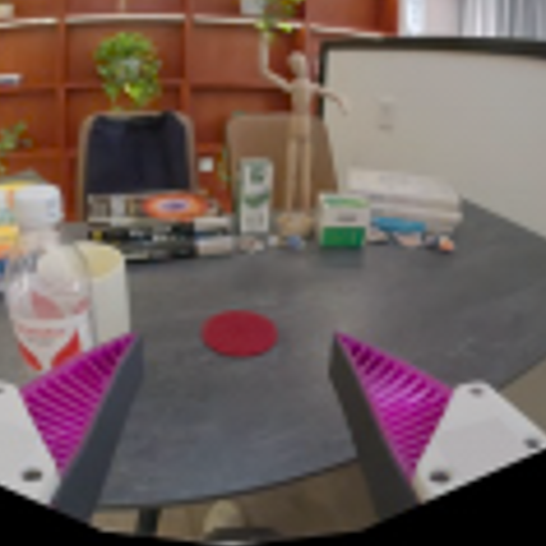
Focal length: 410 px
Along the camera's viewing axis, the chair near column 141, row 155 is 45.0 inches out.
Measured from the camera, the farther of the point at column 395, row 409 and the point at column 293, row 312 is the point at column 293, row 312.
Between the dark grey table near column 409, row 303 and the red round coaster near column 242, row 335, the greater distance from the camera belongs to the dark grey table.
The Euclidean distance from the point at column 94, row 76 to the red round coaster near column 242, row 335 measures 95.0 inches.
